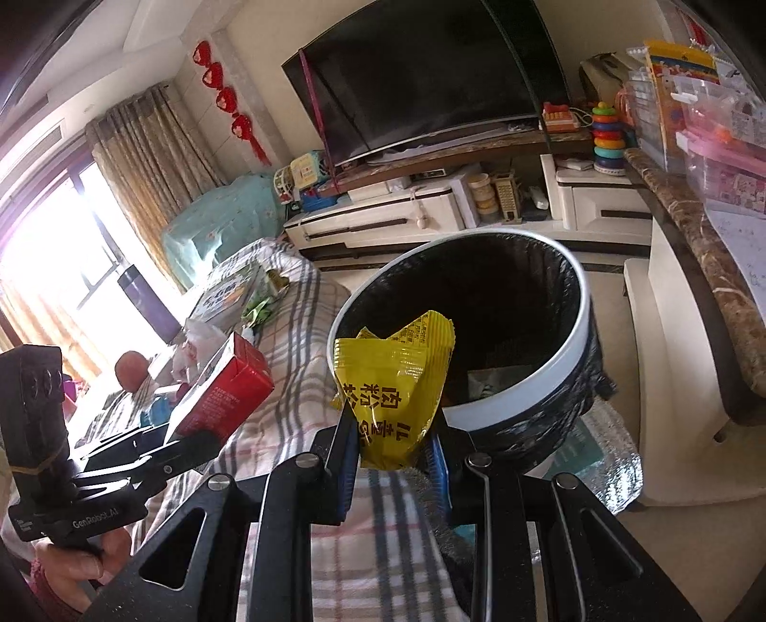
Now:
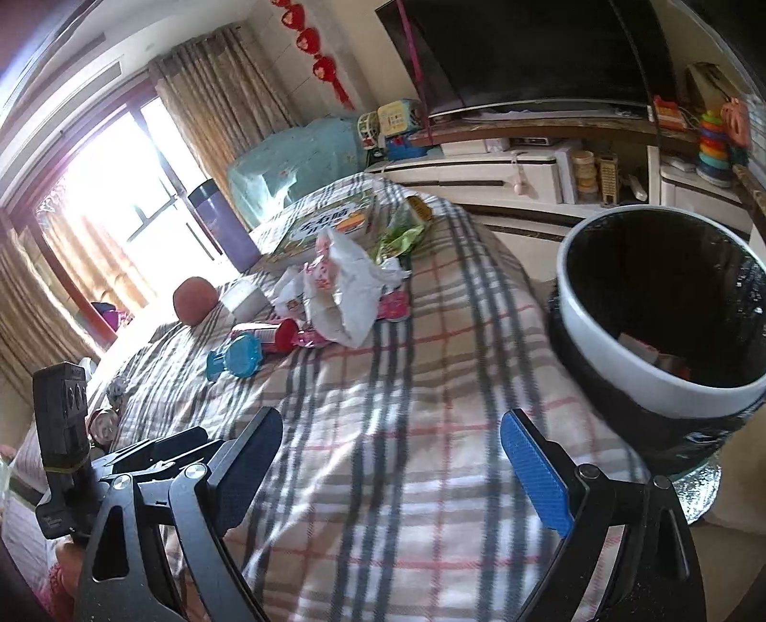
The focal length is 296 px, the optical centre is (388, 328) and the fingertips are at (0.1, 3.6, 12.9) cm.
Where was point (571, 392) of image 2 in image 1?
[323, 419]
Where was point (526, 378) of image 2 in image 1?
[295, 411]
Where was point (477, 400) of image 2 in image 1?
[275, 429]
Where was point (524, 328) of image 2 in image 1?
[305, 375]
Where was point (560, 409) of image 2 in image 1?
[312, 432]
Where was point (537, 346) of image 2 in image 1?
[306, 388]
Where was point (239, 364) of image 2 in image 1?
[158, 419]
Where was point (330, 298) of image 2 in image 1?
[196, 366]
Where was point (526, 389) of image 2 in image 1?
[295, 419]
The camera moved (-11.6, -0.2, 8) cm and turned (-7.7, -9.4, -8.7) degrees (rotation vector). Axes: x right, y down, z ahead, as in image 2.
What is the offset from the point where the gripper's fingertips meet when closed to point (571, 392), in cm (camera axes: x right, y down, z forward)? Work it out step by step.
Match in image 1: (323, 419)
Lens distortion: too large to triangulate
Depth by eye ≈ 12.9 cm
Right of the camera ≈ 9.4 cm
Down from the camera ≈ 3.3 cm
Offset = (right, down, depth) - fingertips = (9.4, 3.3, 12.9) - (0.1, 3.6, 12.9) = (9.3, -0.3, 0.0) cm
If I closed now, would that point be between the fingertips? no
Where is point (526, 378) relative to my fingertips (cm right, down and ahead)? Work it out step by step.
Match in image 1: (295, 411)
Lens distortion: too large to triangulate
Depth by eye ≈ 14.7 cm
Right of the camera ≈ 7.5 cm
Down from the camera ≈ 2.7 cm
Offset = (right, down, depth) - fingertips = (7.5, 2.7, 14.7) - (0.1, 3.6, 12.9) = (7.4, -0.9, 1.8) cm
If I closed now, would that point be between the fingertips? no
